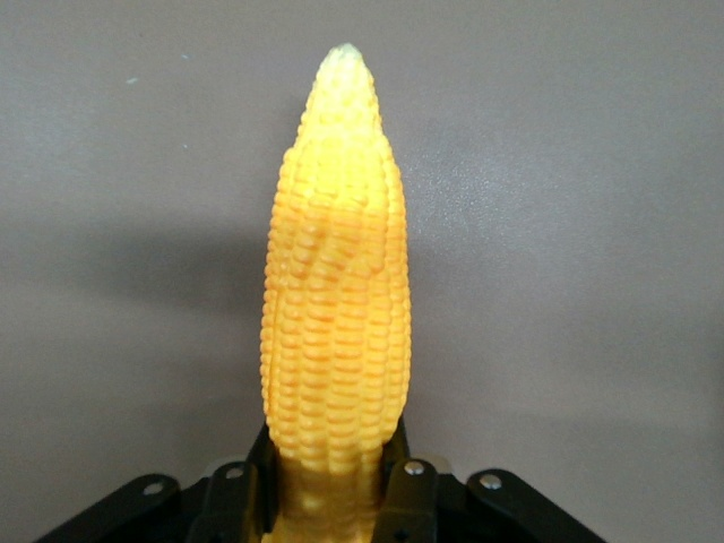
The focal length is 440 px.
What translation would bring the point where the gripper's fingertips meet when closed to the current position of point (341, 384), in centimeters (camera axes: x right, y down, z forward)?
(0.4, -2.9, -4.1)

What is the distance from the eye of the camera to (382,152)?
128 millimetres

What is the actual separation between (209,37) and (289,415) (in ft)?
0.491

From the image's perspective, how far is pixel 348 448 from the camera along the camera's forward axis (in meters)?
0.125

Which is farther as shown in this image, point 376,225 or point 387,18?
point 387,18

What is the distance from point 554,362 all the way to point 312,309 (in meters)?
0.120

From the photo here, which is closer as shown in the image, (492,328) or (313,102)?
(313,102)

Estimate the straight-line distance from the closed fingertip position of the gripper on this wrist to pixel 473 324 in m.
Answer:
0.072

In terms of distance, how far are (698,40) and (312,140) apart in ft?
0.550

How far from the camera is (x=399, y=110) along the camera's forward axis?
0.178 meters

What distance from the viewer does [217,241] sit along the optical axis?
0.597 feet

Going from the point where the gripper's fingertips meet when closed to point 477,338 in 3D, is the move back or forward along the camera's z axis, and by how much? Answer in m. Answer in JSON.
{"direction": "forward", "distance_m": 0.023}

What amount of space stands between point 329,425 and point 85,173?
146 mm

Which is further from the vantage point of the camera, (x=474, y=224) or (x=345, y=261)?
(x=474, y=224)

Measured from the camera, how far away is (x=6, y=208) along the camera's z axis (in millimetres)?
180

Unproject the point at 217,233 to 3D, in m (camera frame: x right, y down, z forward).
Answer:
(-0.061, -0.016, 0.182)

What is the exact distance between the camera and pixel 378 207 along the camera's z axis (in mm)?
123

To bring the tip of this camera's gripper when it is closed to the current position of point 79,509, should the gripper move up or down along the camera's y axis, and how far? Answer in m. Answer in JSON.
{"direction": "down", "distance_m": 0.045}

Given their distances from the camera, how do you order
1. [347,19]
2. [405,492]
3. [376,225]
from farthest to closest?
[347,19]
[376,225]
[405,492]

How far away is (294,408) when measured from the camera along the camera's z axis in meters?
0.125

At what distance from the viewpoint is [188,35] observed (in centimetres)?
17.4

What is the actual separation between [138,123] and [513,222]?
0.522 feet

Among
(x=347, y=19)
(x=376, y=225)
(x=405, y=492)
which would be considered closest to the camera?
(x=405, y=492)

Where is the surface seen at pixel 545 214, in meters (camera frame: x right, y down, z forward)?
(0.075, -0.025, 0.182)

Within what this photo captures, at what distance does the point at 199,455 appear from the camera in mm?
190

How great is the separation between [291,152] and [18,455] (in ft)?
0.603

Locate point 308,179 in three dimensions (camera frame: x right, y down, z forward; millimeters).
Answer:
(-16, -26, 122)
